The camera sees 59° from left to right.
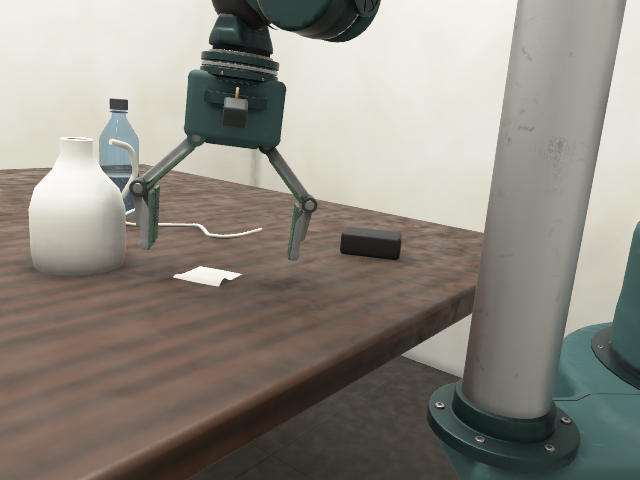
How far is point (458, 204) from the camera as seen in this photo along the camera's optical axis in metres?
2.031

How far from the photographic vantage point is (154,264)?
28.70 inches

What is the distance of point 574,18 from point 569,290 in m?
0.140

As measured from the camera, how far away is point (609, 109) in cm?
168.9

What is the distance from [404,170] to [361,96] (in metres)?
0.349

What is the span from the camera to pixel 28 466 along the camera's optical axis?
1.070 ft

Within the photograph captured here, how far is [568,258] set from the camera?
29.9 cm

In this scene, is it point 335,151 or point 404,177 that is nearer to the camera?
point 404,177

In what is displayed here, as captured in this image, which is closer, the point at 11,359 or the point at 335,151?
the point at 11,359

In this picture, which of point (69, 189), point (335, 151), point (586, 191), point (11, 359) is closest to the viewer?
point (586, 191)

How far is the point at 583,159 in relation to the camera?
0.937 feet

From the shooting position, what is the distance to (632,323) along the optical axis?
422mm

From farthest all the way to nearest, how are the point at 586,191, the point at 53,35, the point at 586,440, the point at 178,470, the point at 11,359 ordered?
the point at 53,35, the point at 11,359, the point at 178,470, the point at 586,440, the point at 586,191

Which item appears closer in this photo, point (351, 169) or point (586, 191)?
point (586, 191)

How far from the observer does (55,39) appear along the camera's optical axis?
1808 millimetres

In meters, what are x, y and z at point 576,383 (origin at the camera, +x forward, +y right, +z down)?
(0.402, 0.183, 0.103)

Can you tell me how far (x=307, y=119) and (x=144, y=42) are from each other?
0.714 meters

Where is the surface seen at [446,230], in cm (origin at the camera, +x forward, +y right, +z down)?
(108.5, 24.4, -1.8)

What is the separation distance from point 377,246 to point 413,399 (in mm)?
1246

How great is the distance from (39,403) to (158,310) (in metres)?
0.191

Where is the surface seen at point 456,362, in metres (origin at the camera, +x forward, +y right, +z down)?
(2.124, 0.516, 0.463)

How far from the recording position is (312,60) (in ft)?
7.693

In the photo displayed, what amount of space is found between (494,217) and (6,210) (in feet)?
3.020
